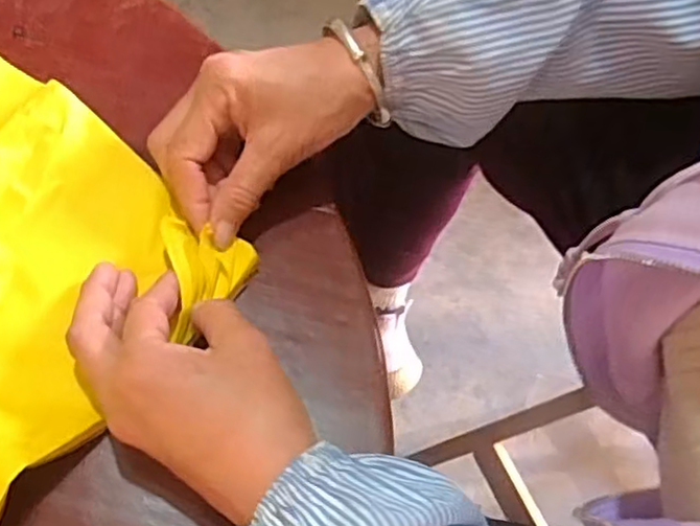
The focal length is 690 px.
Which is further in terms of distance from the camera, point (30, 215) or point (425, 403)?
point (425, 403)

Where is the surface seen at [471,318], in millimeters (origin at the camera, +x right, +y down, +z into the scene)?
(160, 78, 968)

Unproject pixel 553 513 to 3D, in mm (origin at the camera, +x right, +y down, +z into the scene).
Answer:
(247, 312, 873)

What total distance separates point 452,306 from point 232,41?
2.025ft

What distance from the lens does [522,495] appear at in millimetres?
762

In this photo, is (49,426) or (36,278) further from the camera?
(36,278)

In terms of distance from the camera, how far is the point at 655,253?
259 mm

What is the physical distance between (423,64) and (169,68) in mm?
174

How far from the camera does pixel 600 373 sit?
0.335m

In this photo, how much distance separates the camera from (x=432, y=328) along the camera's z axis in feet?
3.081

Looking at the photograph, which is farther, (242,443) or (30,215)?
(30,215)

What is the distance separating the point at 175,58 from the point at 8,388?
24.1 centimetres

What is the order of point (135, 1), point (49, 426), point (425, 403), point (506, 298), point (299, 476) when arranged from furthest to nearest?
point (506, 298)
point (425, 403)
point (135, 1)
point (49, 426)
point (299, 476)

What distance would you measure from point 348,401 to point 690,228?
182 millimetres

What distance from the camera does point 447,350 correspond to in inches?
36.46

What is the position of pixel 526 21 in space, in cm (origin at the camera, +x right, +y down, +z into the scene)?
(7.9, -11.1, 35.3)

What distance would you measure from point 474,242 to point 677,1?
0.676 metres

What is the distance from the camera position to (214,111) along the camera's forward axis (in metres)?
0.358

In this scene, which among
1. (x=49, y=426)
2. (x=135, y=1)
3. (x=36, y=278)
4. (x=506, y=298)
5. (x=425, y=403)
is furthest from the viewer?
(x=506, y=298)

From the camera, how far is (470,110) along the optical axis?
39.1 centimetres

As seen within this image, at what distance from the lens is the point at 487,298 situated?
39.04 inches

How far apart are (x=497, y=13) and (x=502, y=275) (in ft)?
2.265

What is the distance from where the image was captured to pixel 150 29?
0.456 m
